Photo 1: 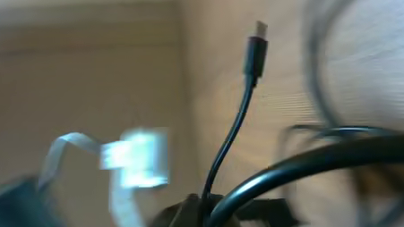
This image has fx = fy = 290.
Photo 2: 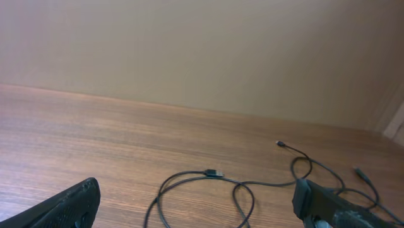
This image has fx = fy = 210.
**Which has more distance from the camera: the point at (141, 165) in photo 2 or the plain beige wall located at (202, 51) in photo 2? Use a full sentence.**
Of the plain beige wall located at (202, 51) in photo 2 and the point at (141, 165) in photo 2, the one farther from the camera is the plain beige wall located at (202, 51) in photo 2.

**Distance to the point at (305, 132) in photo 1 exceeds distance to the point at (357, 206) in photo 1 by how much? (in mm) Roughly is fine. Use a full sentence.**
How much farther the point at (305, 132) in photo 1 is than the point at (357, 206) in photo 1 from the camera: 48mm.

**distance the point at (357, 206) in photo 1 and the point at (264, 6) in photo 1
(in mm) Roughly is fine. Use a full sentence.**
Measured point to point, the point at (357, 206) in photo 1 and the point at (264, 6) in photo 1 are 194mm apart.

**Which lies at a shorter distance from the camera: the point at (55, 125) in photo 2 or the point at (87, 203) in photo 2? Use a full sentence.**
In the comparison between the point at (55, 125) in photo 2 and the point at (87, 203) in photo 2, the closer to the camera is the point at (87, 203) in photo 2.

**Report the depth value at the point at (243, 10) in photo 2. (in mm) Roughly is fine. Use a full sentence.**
The distance between the lens and the point at (243, 10) in photo 2 is 510mm.

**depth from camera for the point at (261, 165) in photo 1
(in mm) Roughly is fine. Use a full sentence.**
The distance between the lens and the point at (261, 165) in photo 1 is 344mm.

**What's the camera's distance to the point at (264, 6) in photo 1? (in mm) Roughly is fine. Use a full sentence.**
The point at (264, 6) in photo 1 appears at a camera distance of 281mm.

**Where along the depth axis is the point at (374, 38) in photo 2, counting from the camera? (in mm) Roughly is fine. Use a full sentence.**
The point at (374, 38) in photo 2 has a depth from the camera of 520mm.

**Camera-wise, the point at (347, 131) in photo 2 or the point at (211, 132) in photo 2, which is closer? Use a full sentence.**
From the camera's viewpoint, the closer of the point at (347, 131) in photo 2 and the point at (211, 132) in photo 2 is the point at (211, 132) in photo 2.

